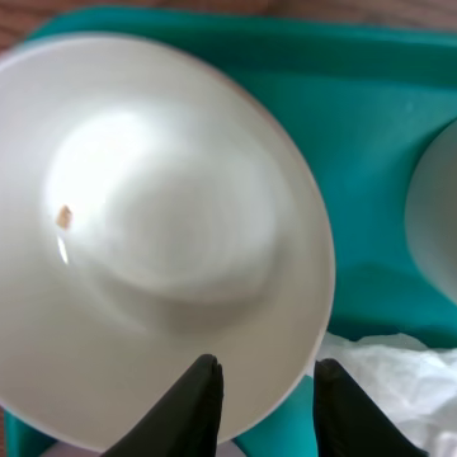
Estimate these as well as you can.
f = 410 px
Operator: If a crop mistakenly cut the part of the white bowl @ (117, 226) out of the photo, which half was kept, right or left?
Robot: right
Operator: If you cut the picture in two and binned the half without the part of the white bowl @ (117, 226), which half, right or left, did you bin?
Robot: right
